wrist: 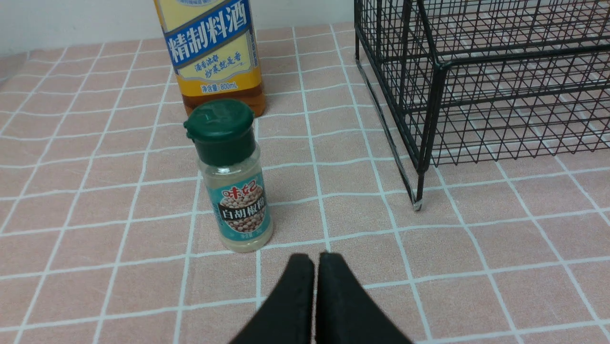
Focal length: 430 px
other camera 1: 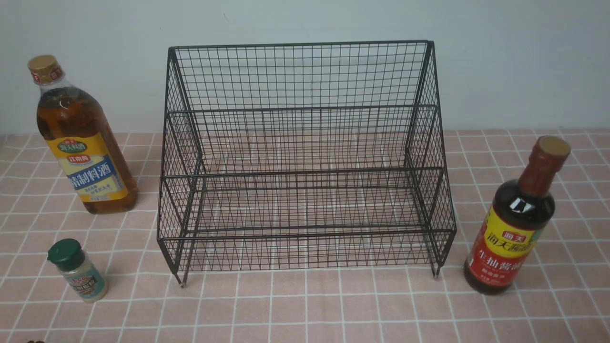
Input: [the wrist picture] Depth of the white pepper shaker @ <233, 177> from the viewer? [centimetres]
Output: Estimated at 25.3cm.
